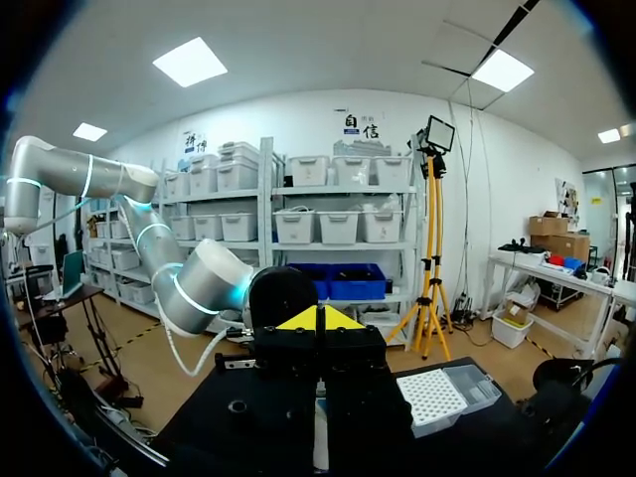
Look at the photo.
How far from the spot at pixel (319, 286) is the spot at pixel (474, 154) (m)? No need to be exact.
2.32 m.
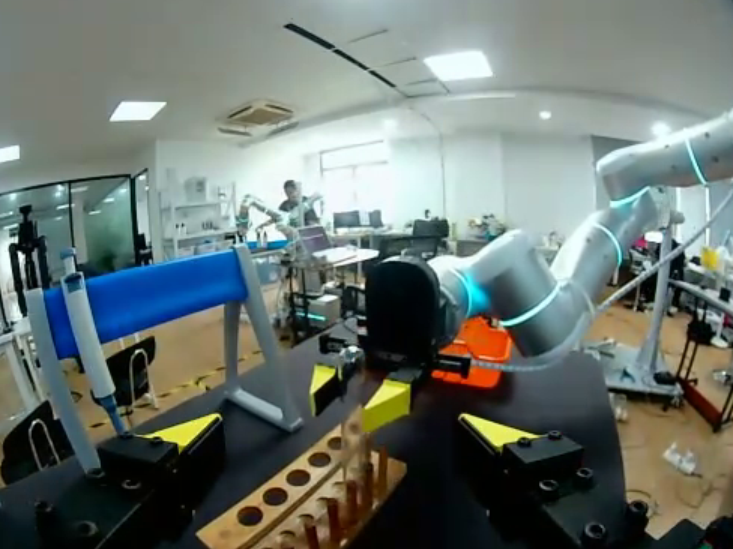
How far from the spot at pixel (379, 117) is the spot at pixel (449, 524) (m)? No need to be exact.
4.73 m.
